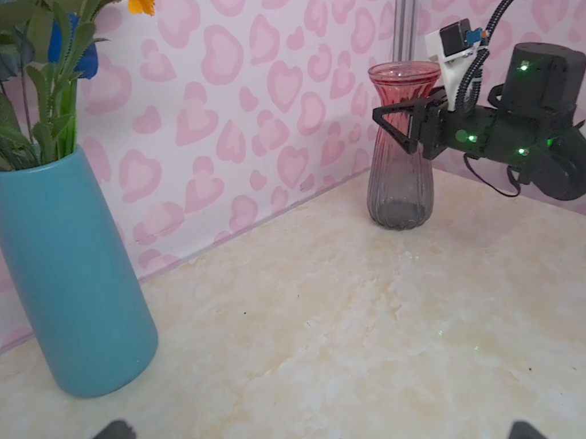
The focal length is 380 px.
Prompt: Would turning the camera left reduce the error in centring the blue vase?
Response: yes

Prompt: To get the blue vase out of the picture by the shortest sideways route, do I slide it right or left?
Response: left

